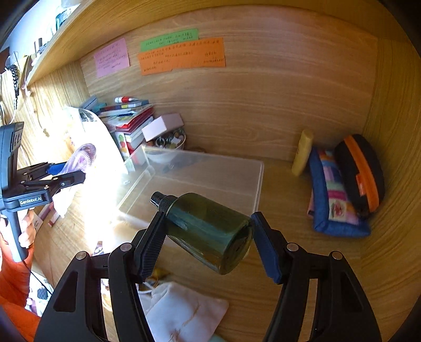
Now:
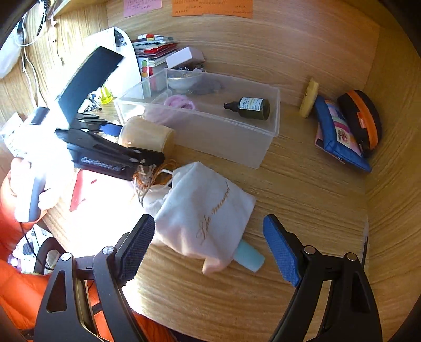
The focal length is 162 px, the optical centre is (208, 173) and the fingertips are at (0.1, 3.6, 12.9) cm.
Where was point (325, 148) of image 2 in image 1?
[315, 228]
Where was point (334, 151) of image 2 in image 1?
[325, 231]
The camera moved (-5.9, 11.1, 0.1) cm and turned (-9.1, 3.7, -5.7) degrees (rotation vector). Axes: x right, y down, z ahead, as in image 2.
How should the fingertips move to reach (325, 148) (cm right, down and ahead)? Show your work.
Same point in image 1: (315, 228)
Lens distortion: too large to triangulate
Depth by eye ≈ 22.6 cm
Right of the camera ≈ 20.3 cm
Down from the camera ≈ -4.4 cm
From the fingertips = (right, down, depth) - fingertips = (20.3, -4.4, 22.6) - (0.1, 3.6, 12.9) = (20.2, -8.0, 9.7) cm
Between the fingers? no
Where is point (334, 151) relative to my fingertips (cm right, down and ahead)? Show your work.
Same point in image 1: (325, 231)
Lens distortion: too large to triangulate
Depth by eye ≈ 21.7 cm
Right of the camera ≈ 21.7 cm
Down from the camera ≈ -3.8 cm
From the fingertips = (right, down, depth) - fingertips = (21.7, -3.8, 21.7) - (0.1, 3.6, 12.9) = (21.6, -7.4, 8.8) cm
Between the fingers? no
